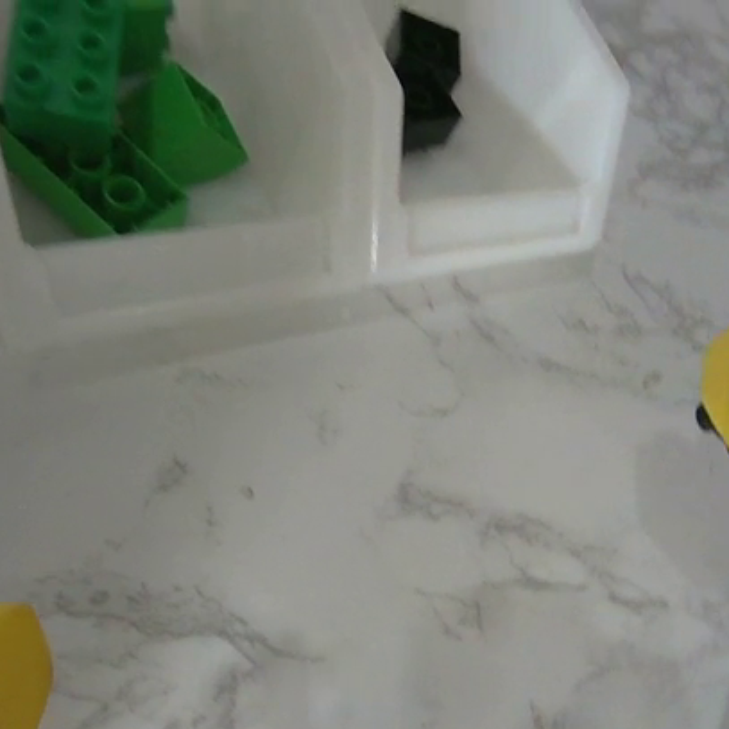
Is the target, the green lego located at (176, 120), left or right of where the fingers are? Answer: left
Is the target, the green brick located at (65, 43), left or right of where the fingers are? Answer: left
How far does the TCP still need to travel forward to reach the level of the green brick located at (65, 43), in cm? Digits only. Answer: 18.2
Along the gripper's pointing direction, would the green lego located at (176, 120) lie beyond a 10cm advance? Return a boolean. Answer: true
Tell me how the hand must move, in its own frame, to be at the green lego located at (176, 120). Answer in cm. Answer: 8.2 left, 4.5 up, 20.3 forward
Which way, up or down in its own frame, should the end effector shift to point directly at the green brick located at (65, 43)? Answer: up
